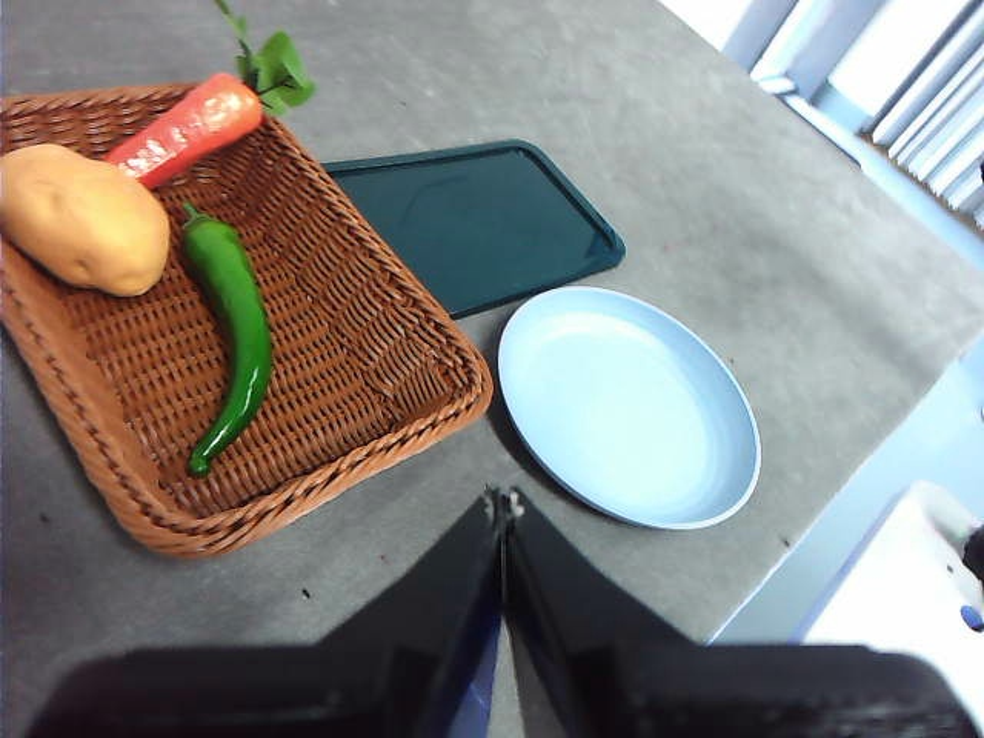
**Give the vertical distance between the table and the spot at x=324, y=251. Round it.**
4 centimeters.

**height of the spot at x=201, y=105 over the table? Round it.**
7 centimeters.

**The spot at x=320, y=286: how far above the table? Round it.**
2 centimeters.

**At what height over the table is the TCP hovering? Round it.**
24 centimeters.

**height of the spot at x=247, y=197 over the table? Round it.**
2 centimeters.

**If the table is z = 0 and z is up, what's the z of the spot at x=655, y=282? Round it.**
0 centimeters.

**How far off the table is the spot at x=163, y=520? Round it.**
6 centimeters.

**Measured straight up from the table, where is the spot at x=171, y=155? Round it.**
5 centimeters.

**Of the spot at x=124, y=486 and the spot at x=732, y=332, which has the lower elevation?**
The spot at x=732, y=332.

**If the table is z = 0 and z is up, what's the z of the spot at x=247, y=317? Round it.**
4 centimeters.

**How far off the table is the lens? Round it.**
35 centimeters.

